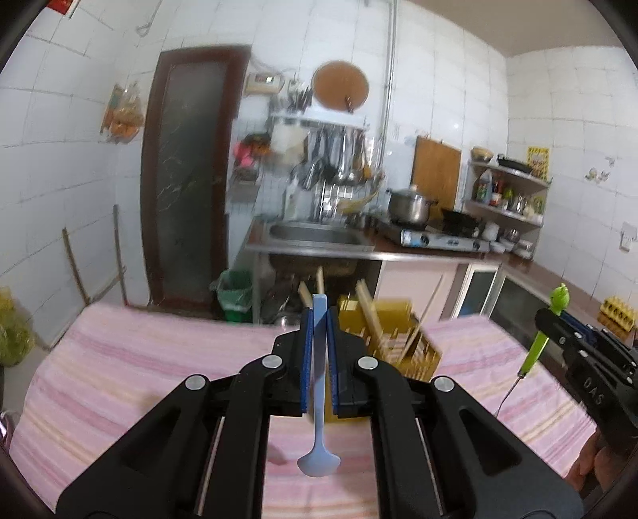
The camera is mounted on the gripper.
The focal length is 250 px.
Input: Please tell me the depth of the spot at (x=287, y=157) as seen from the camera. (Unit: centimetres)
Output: It's about 130 cm away.
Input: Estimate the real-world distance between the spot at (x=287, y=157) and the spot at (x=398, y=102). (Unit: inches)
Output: Close to 35 in.
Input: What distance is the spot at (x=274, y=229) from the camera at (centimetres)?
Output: Around 125 cm.
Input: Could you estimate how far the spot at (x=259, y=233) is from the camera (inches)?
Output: That's 45 in.
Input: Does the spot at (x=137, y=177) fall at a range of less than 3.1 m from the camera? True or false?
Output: true
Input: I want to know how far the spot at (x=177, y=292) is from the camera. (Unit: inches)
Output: Roughly 64 in from the viewpoint.
